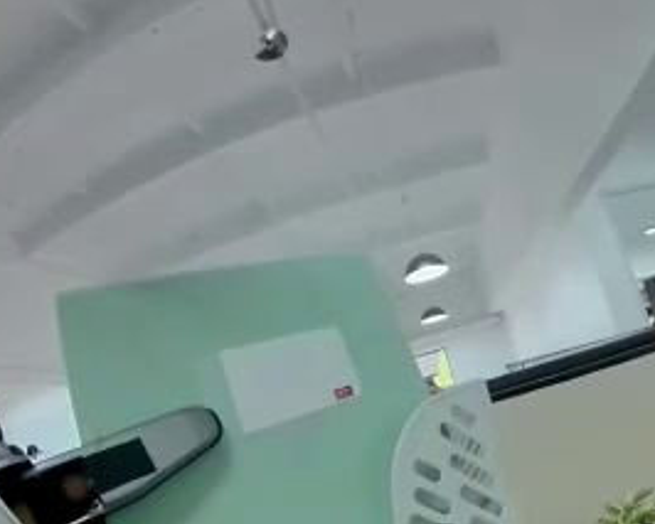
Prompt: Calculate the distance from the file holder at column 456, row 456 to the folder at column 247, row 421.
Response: About 14.2 cm, straight-line.

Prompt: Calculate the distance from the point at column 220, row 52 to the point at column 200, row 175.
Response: About 143.4 cm, straight-line.

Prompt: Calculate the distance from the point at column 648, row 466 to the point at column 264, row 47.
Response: About 226.9 cm, straight-line.

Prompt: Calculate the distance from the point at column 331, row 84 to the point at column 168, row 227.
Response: About 253.4 cm, straight-line.

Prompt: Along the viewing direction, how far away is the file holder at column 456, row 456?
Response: Maybe 21.9 cm.

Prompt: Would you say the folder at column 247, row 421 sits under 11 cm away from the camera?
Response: nope

